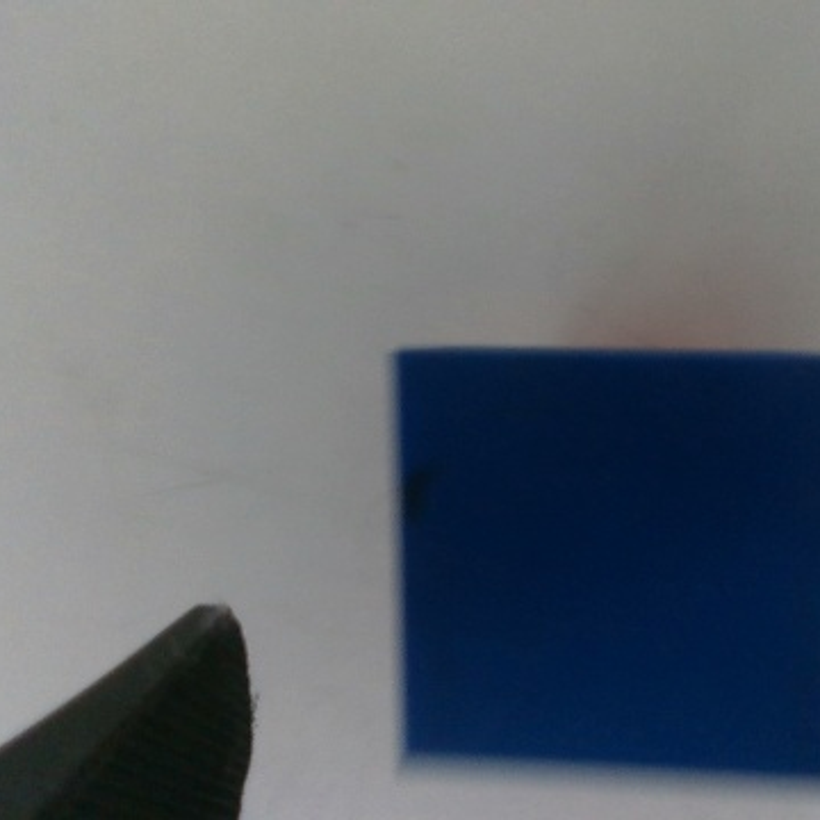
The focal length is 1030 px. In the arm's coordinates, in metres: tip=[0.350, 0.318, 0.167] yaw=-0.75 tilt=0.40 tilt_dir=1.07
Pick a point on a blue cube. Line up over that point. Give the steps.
Blue cube: pixel (625, 477)
Spot straight below the gripper: (559, 654)
Offset right in the picture ≈ 0.009 m
Offset up in the picture ≈ 0.024 m
Picture right, in the arm's axes = (cos(yaw), sin(yaw)) = (cos(-0.75), sin(-0.75)) = (0.732, -0.682)
Picture up, in the arm's axes = (-sin(yaw), cos(yaw)) = (0.682, 0.732)
Move = offset right × picture right + offset up × picture up = 0.009 × (0.732, -0.682) + 0.024 × (0.682, 0.732) = (0.023, 0.011) m
New position = tip + move = (0.350, 0.318) + (0.023, 0.011) = (0.373, 0.329) m
Distance to move = √(0.023² + 0.011²) = 0.025 m
Lined up already (within 0.02 m)? 0.025 ≥ 0.02, so no
